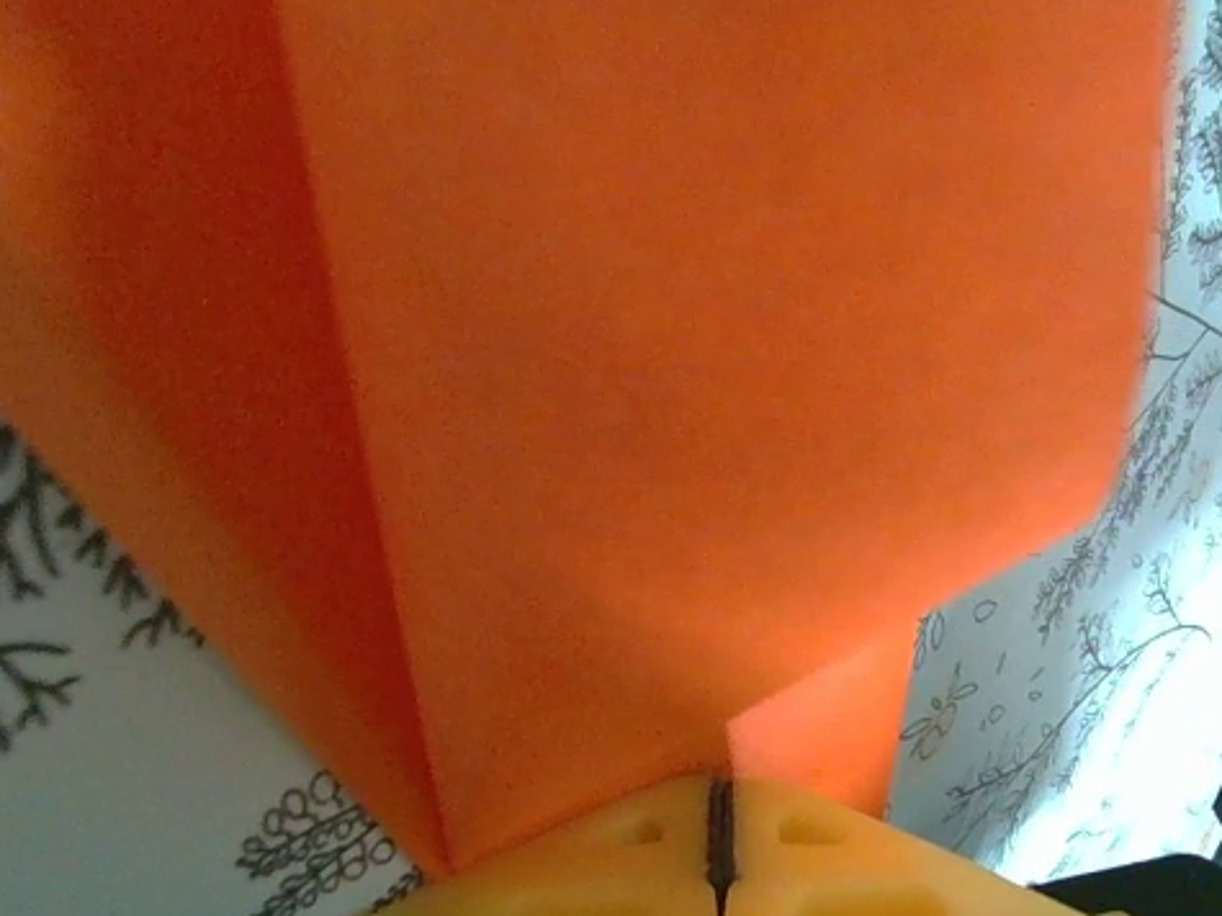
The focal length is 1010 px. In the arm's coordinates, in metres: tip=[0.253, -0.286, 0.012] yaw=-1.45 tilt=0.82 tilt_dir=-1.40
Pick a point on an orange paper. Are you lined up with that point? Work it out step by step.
Orange paper: pixel (690, 330)
Where the gripper would land if lowered straight down: (696, 816)
Offset right in the image ≈ 0.000 m
Offset up in the image ≈ 0.047 m
Image right, in the arm's axes = (cos(yaw), sin(yaw)) = (cos(-1.45), sin(-1.45)) = (0.121, -0.993)
Image up, in the arm's axes = (-sin(yaw), cos(yaw)) = (0.993, 0.121)
Move = offset right × image right + offset up × image up = 0.000 × (0.121, -0.993) + 0.047 × (0.993, 0.121) = (0.047, 0.006) m
New position = tip + move = (0.253, -0.286) + (0.047, 0.006) = (0.300, -0.280) m
Distance to move = √(0.047² + 0.006²) = 0.047 m
Lined up (within 0.02 m)? 0.047 ≥ 0.02, so no
